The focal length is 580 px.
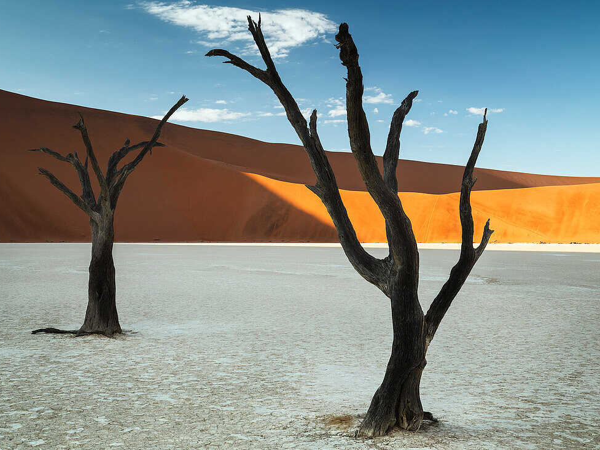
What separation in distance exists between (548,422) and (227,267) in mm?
17303

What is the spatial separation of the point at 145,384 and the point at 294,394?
57.5 inches

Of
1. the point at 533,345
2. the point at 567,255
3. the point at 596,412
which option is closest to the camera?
the point at 596,412

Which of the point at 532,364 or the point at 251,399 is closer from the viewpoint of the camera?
the point at 251,399

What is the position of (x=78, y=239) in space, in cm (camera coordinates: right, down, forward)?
(-2132, 136, 5546)

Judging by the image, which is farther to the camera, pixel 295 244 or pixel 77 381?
pixel 295 244

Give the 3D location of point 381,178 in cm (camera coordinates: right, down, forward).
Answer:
(53, -30, 381)

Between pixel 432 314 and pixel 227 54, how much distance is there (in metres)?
2.43

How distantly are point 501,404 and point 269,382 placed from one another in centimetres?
210

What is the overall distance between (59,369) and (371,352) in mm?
3558

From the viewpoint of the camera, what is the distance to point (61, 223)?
185 feet

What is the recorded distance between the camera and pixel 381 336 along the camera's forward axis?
8179mm

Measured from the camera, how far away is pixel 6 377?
5.70m

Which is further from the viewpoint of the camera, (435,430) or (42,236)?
(42,236)

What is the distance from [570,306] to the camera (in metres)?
11.1

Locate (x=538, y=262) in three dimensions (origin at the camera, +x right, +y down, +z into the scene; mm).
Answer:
(10691, 1676, 26204)

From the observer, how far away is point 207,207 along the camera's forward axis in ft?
209

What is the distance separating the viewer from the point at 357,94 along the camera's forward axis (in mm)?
3538

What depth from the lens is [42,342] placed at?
7.40 meters

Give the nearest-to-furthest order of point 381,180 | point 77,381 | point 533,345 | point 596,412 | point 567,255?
point 381,180 < point 596,412 < point 77,381 < point 533,345 < point 567,255

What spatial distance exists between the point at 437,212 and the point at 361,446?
194 ft

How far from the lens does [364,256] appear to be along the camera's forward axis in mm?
4209

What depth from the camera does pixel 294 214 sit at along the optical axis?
61.9m
